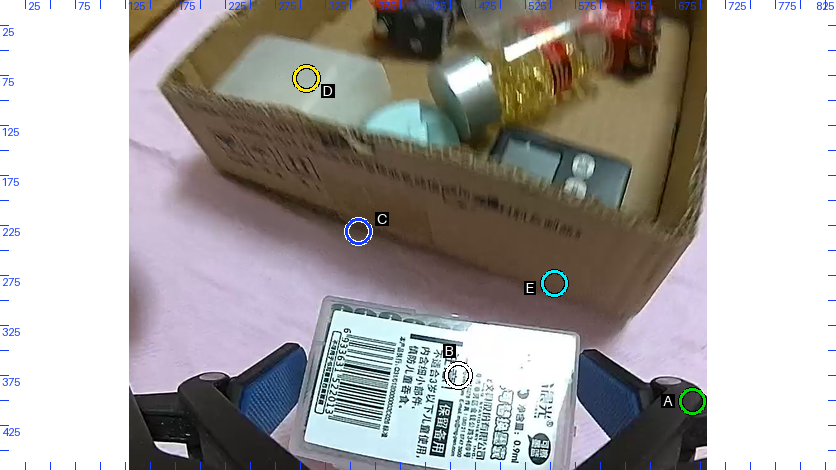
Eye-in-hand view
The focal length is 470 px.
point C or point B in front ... point B
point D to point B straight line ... 165 mm
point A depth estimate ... 77 mm
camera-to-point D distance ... 221 mm
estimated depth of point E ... 191 mm
